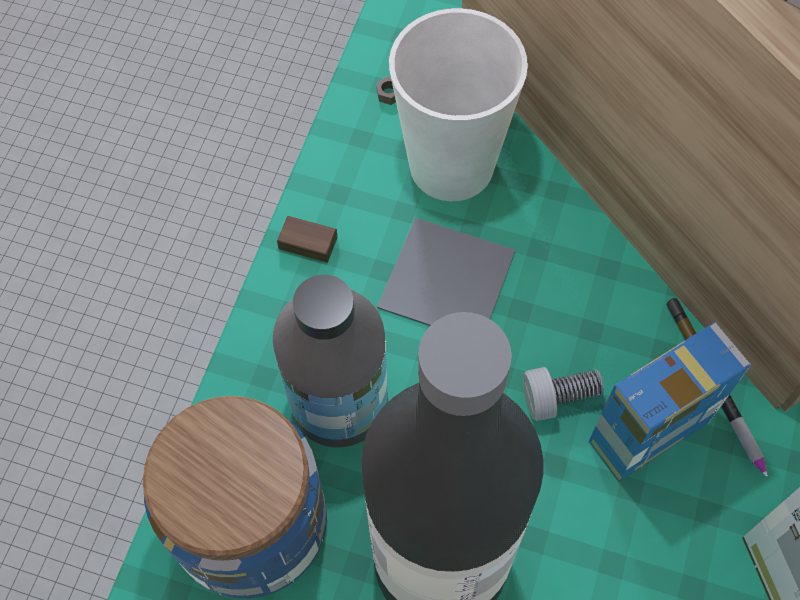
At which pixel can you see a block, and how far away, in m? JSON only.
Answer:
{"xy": [307, 239], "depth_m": 0.704}

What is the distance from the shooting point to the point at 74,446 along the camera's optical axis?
5.348 feet

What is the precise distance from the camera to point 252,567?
1.804 ft

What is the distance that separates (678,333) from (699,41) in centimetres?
21.2

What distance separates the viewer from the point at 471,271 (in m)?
0.704

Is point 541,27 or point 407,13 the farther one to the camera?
point 407,13

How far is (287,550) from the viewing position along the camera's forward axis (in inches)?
21.96

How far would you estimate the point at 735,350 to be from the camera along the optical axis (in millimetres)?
580

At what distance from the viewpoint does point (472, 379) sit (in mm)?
352

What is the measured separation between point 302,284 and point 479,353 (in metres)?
0.208

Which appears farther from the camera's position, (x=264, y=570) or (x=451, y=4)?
(x=451, y=4)

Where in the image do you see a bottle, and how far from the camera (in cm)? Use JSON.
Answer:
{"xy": [331, 361], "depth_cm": 56.0}

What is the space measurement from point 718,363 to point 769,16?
0.178 metres

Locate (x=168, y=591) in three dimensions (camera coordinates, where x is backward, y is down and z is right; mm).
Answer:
(-620, 164, -130)

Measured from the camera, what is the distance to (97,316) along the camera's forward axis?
5.650ft

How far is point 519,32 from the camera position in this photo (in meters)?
0.694

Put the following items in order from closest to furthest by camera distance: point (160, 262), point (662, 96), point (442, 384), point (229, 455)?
point (442, 384)
point (229, 455)
point (662, 96)
point (160, 262)

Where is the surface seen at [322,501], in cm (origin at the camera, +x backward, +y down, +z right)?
(-59.9, 11.0, -4.2)

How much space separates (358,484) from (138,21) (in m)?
1.528
